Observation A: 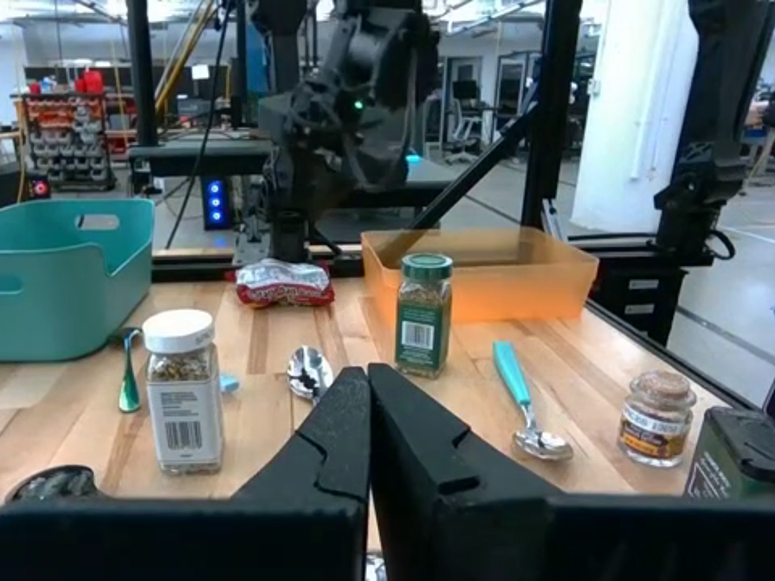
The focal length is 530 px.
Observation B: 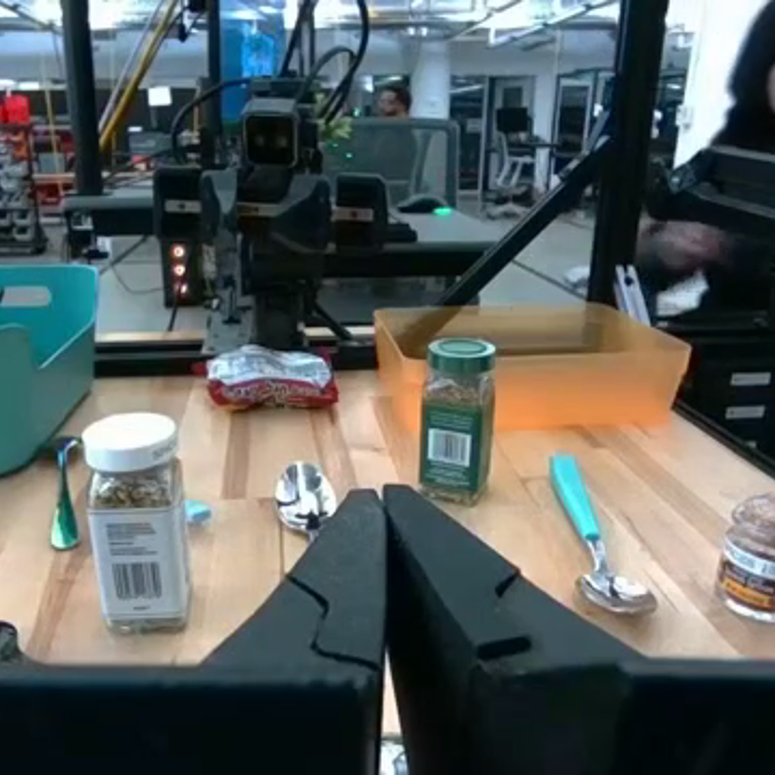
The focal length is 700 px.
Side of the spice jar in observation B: left.
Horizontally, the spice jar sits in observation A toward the left.
